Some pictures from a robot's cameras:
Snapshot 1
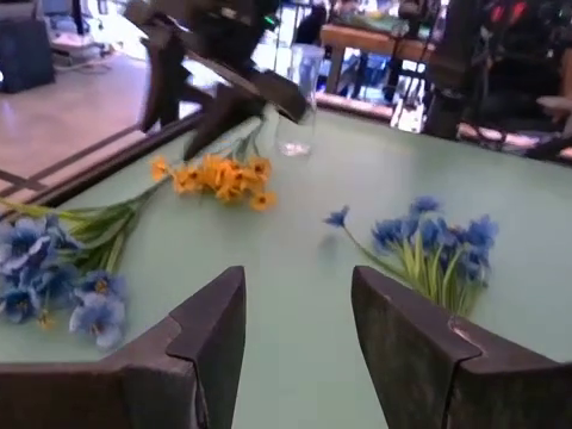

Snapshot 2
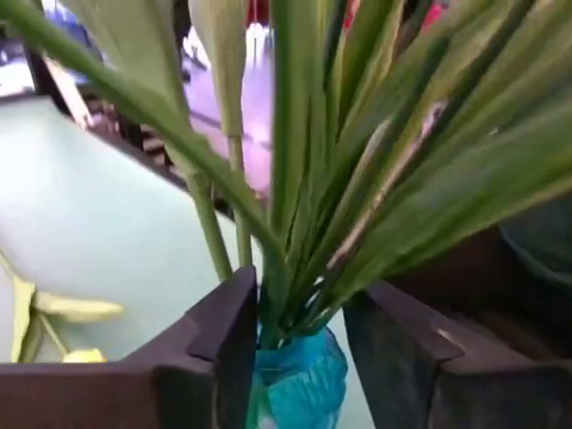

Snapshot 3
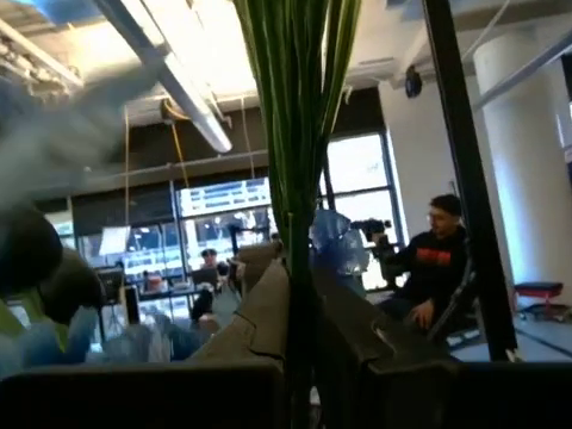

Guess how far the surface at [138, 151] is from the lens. Estimated at 453.1 centimeters.
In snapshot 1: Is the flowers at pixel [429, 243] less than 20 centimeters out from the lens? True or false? False.
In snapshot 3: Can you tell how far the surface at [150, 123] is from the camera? Approximately 454.5 centimeters.
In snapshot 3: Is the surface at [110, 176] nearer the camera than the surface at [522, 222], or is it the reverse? It's the surface at [522, 222].
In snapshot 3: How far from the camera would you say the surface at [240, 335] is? Maybe 6.6 centimeters.
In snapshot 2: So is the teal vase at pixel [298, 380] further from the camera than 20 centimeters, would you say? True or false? False.
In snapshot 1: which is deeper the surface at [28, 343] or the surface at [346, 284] The surface at [346, 284] is the more distant one.
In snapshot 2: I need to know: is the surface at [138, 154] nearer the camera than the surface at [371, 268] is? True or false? False.
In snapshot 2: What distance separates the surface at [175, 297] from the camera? Looks like 29.3 centimeters.
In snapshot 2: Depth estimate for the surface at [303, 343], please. 10.8 centimeters or so.
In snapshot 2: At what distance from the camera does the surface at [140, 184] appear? Its depth is about 44.0 centimeters.
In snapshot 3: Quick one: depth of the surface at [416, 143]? Estimated at 434.1 centimeters.
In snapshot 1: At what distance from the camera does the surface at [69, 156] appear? Roughly 214.4 centimeters.
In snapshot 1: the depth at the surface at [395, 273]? Approximately 36.8 centimeters.
